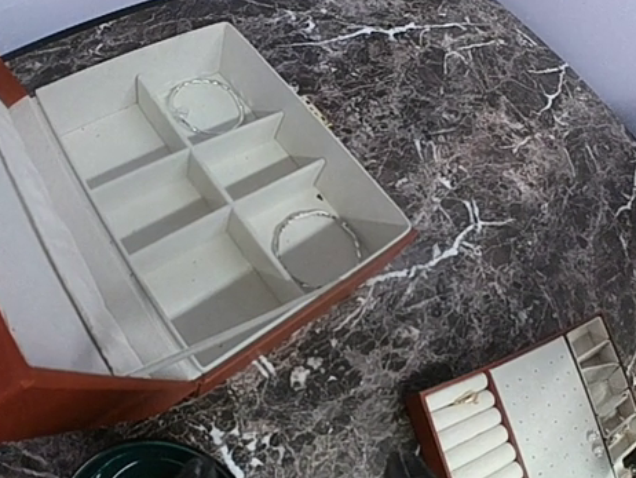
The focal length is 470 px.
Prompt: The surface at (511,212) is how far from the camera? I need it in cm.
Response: 42.8 centimetres

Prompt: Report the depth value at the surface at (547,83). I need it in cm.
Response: 56.6 centimetres

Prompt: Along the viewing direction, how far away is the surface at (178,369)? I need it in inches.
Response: 8.8 inches

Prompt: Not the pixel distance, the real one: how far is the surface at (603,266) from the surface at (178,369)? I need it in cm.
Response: 42.8 centimetres

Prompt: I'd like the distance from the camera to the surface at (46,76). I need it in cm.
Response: 35.4 centimetres

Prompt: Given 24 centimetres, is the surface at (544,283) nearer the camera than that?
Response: No

